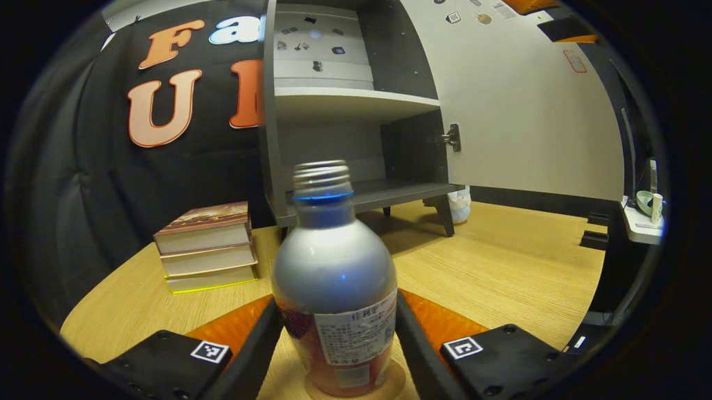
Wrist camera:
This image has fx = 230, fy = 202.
In this photo, of the surface at (223, 69) and the surface at (404, 328), the one closer to the camera is the surface at (404, 328).
The depth at the surface at (513, 243) is 38.5 centimetres.
The actual distance between the surface at (404, 328) and the surface at (236, 107) is close to 78.9 centimetres.
The depth of the surface at (236, 107) exceeds that of the surface at (481, 306) by 37.4 centimetres.
Relative to the camera, the surface at (201, 143) sits at a depth of 57.3 centimetres.
The 3D distance between the surface at (223, 69) and the surface at (201, 143) comes to 32.9 centimetres.
The distance separating the surface at (196, 101) and the surface at (481, 306) is roughly 94.2 centimetres.
